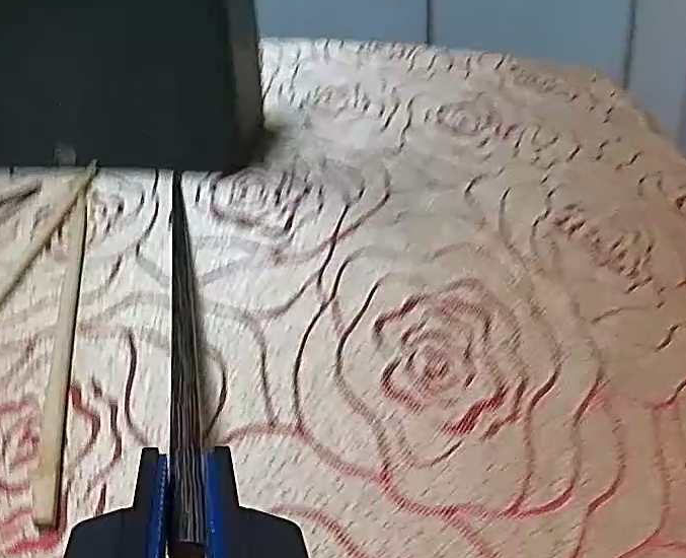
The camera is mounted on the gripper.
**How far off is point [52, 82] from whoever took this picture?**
about 30.5 centimeters

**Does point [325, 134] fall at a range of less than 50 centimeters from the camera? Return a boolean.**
true

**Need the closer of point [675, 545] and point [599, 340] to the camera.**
point [675, 545]

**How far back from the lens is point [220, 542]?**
about 8.9 centimeters

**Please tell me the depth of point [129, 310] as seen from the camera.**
about 23.3 centimeters

